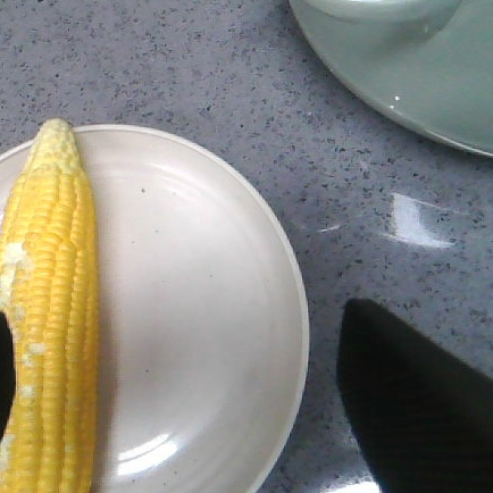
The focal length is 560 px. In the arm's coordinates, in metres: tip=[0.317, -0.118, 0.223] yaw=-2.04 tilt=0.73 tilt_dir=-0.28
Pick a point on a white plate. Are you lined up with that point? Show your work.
White plate: at (205, 339)
Where the gripper would land if lowered vertically: (224, 371)
Offset right in the image ≈ -0.009 m
Offset up in the image ≈ 0.015 m
Image right, in the arm's axes = (cos(yaw), sin(yaw)) = (cos(-2.04), sin(-2.04)) = (-0.452, -0.892)
Image up, in the arm's axes = (-sin(yaw), cos(yaw)) = (0.892, -0.452)
Move = offset right * image right + offset up * image up = -0.009 * (-0.452, -0.892) + 0.015 * (0.892, -0.452) = (0.017, 0.001) m
Goal = tip + move = (0.317, -0.118) + (0.017, 0.001) = (0.334, -0.117) m
Length of the move = sqrt(0.017^2 + 0.001^2) = 0.017 m
Lined up (within 0.02 m)? 0.017 < 0.02, so yes
